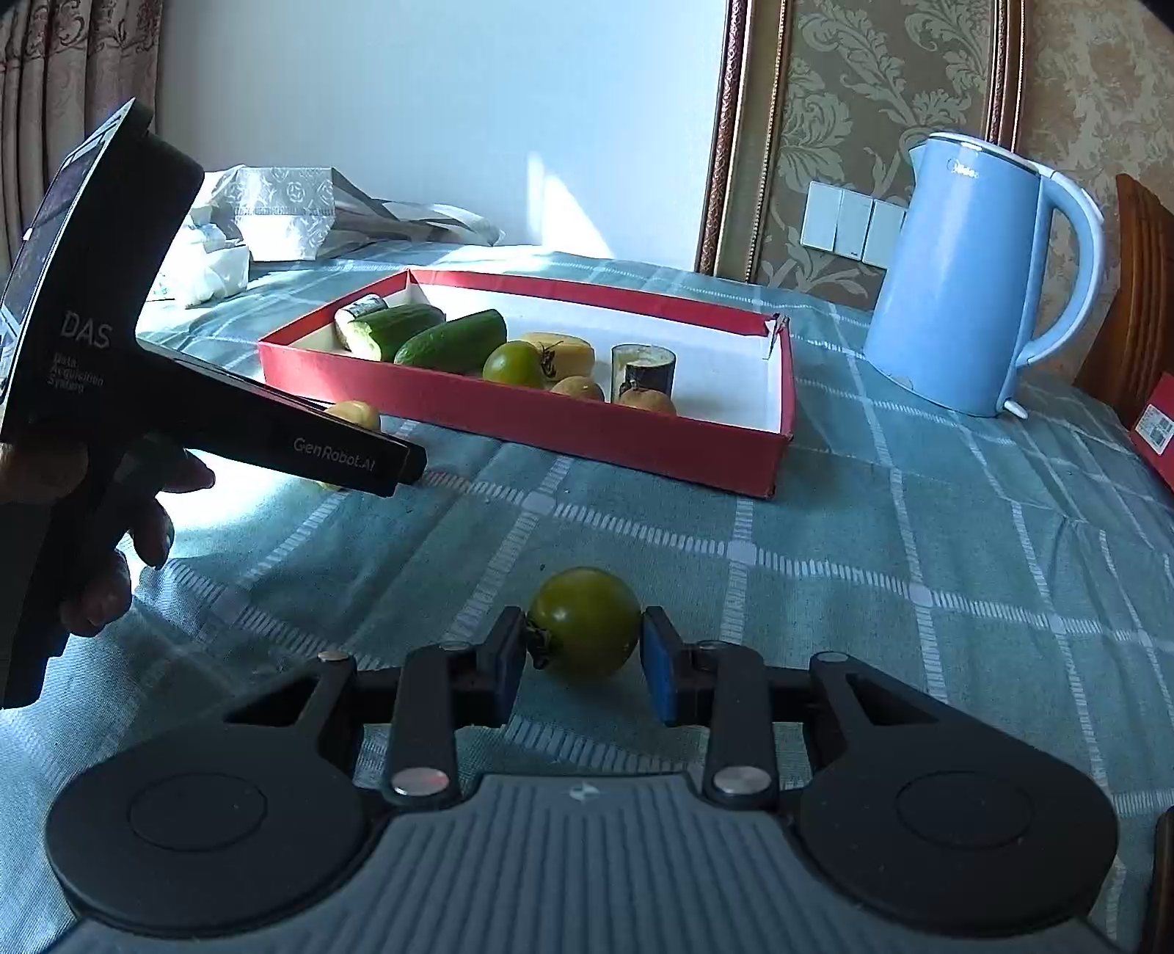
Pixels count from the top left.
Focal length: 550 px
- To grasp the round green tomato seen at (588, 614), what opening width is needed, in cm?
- about 2.5 centimetres
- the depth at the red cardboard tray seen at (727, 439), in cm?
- about 23.9 centimetres
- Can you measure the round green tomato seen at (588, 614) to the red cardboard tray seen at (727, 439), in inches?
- about 5.3 inches
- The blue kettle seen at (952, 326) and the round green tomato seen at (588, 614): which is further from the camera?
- the blue kettle
